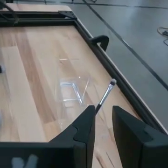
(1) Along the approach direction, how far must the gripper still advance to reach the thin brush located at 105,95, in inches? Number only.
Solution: 5.9
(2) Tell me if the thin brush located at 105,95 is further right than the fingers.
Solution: Yes.
